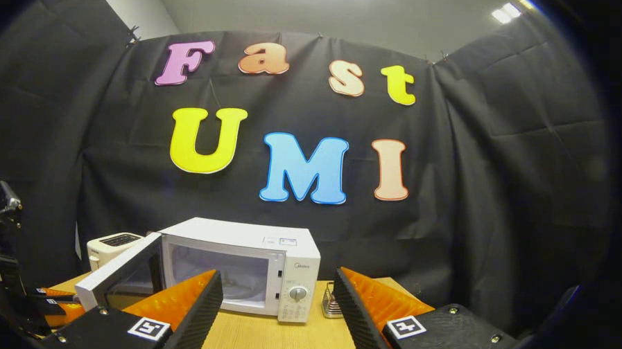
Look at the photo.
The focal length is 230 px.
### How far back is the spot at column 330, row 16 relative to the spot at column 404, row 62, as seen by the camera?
67.5 centimeters.

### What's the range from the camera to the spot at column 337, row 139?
93.0 centimeters.

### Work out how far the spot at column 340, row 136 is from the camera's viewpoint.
93.6 centimeters.

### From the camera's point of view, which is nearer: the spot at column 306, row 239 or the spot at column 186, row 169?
The spot at column 306, row 239.

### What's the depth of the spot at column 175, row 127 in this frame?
79.5 centimeters.

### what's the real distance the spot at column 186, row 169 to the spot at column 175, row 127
22.2 centimeters.

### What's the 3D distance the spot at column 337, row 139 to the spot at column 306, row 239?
50.8 centimeters.

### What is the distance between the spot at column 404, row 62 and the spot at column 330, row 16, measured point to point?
133.6 centimeters.

